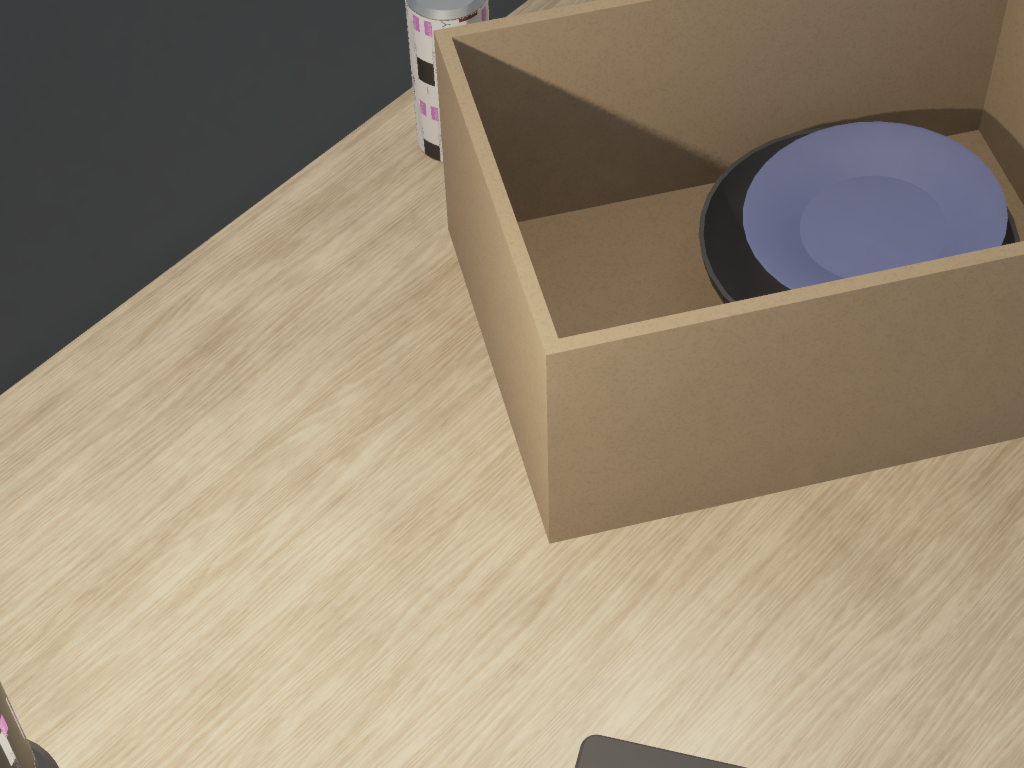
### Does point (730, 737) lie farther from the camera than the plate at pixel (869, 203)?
nope

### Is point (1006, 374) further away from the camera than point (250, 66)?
nope

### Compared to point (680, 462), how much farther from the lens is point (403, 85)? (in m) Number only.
1.328

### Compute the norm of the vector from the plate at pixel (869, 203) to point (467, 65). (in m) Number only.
0.271

